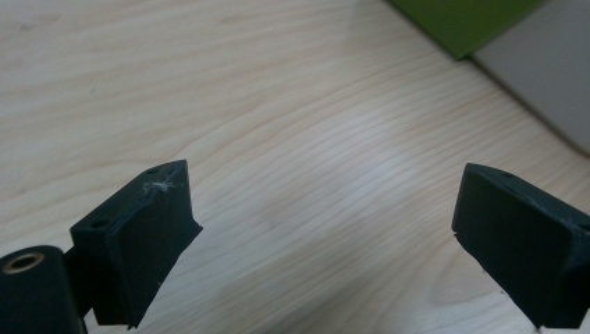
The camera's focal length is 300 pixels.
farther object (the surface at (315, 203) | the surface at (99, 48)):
the surface at (99, 48)
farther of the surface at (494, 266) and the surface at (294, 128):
the surface at (294, 128)
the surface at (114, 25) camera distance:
22 cm
